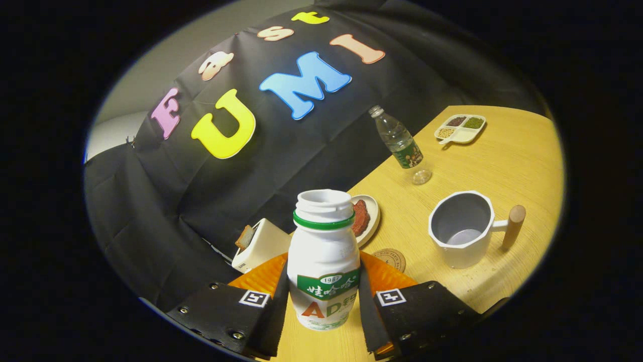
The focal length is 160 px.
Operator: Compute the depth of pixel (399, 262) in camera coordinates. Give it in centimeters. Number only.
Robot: 21.3
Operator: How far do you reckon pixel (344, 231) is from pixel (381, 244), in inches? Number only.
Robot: 9.3
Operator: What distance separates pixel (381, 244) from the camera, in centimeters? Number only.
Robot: 28.9
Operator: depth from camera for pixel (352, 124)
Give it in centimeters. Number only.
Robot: 61.8
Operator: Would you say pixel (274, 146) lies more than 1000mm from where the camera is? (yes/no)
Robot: no
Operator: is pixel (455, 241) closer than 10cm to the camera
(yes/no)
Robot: no
